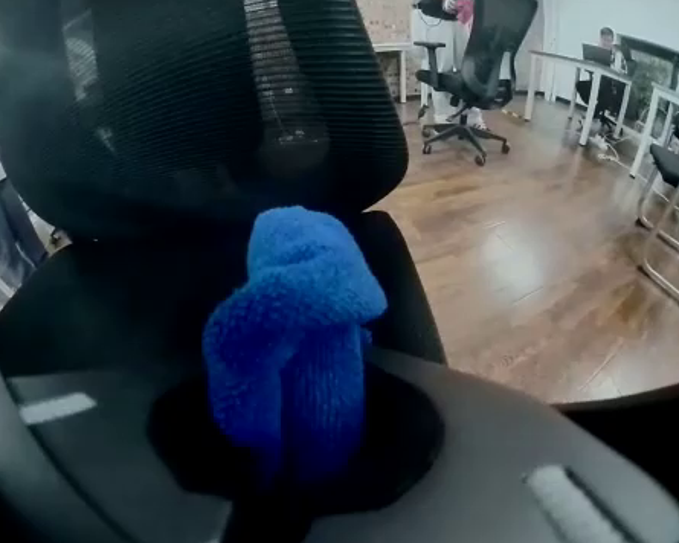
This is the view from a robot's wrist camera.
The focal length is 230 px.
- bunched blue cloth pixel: column 290, row 327
